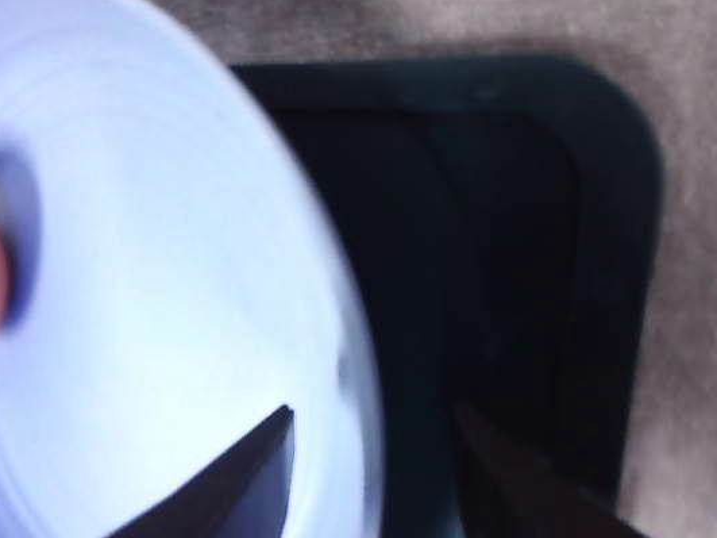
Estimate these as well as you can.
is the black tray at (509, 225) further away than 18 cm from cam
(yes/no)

No

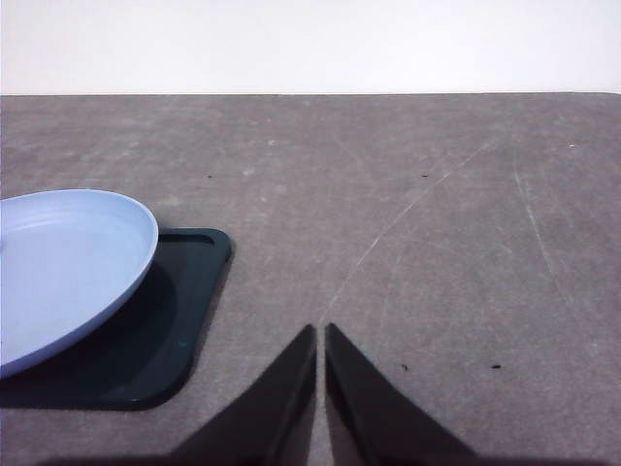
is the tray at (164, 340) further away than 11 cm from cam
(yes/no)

Yes

